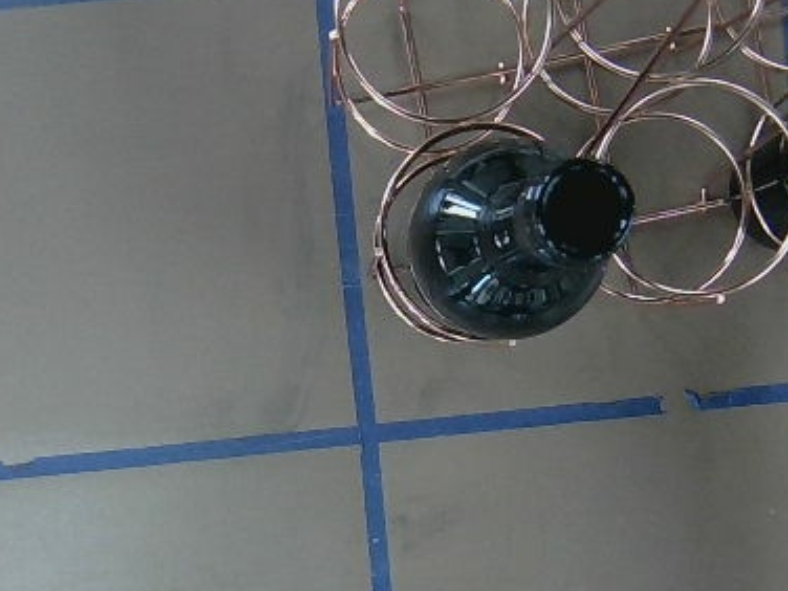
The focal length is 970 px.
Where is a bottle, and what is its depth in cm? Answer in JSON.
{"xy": [518, 227], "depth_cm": 27.2}
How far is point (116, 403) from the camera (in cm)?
50.5
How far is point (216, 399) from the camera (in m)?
0.505
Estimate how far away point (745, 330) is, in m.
0.506
